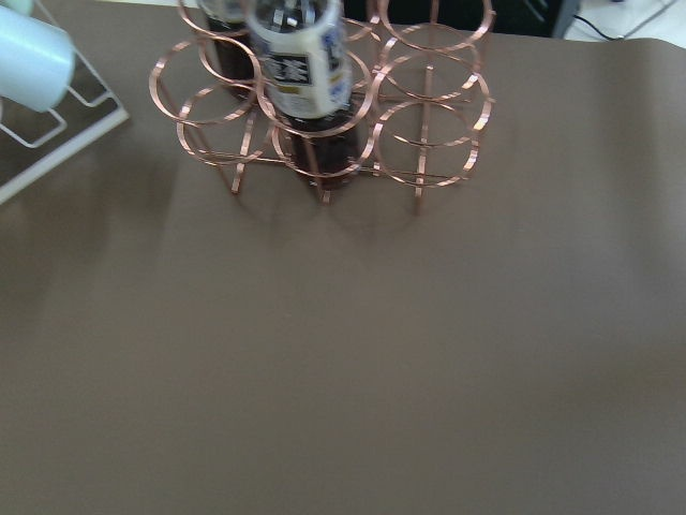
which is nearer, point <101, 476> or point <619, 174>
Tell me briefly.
Should be point <101, 476>.
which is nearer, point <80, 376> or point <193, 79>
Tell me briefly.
Should be point <80, 376>.
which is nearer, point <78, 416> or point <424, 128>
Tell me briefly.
Should be point <78, 416>.
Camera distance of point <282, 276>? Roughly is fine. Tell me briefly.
Approximately 43 cm.
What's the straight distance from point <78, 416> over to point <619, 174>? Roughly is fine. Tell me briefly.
Just about 52 cm.
